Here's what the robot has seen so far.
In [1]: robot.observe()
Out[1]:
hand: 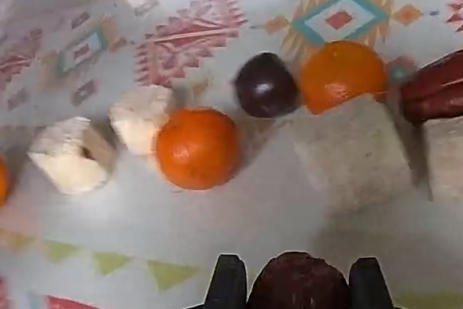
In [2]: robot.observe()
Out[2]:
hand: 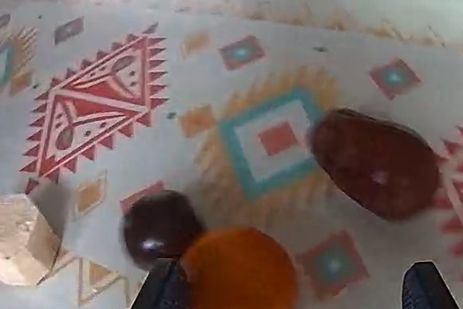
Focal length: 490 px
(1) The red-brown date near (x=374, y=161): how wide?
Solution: Looks like 1.1 in.
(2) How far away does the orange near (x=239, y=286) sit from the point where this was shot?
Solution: Its depth is about 4.7 in.
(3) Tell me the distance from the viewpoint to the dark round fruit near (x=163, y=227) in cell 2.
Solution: It's about 5.6 in away.
